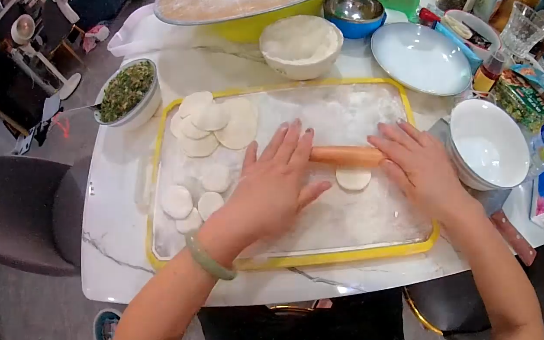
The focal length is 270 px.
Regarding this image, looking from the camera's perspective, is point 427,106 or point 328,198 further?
point 427,106

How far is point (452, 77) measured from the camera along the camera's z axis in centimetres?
39.6

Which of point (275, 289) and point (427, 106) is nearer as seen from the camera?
point (275, 289)

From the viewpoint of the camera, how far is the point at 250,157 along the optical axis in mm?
360

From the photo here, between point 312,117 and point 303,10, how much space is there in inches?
9.73

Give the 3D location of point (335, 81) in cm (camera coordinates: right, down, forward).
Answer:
(10.4, -15.4, 43.1)

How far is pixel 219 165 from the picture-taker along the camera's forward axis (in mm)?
392

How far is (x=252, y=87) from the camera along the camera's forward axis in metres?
0.454

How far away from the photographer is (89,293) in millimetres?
373

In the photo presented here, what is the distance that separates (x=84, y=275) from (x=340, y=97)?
570 millimetres

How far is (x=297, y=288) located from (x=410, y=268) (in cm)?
16.0

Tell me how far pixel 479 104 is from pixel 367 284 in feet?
1.038

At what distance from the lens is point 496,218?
11.81 inches

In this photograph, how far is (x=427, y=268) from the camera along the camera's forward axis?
1.011 feet

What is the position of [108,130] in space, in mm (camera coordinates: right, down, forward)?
(-353, -91, 490)

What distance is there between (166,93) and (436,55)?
53.5 cm

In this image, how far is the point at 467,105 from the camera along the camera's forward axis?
302 mm

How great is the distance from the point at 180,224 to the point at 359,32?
1.534ft

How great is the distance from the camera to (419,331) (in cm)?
85.8

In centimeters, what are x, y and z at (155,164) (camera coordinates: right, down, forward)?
(-20.0, -1.3, 42.6)
